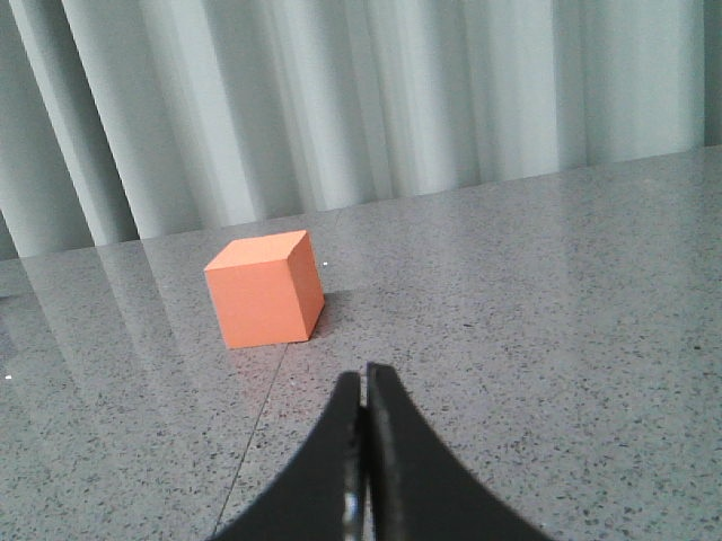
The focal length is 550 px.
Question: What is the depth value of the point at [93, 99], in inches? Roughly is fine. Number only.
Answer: 28

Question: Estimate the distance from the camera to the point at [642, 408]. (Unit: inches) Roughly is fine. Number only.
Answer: 10

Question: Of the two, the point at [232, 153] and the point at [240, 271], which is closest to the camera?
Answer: point at [240, 271]

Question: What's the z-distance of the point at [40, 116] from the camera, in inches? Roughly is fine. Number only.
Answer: 29

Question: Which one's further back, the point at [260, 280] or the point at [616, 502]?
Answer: point at [260, 280]

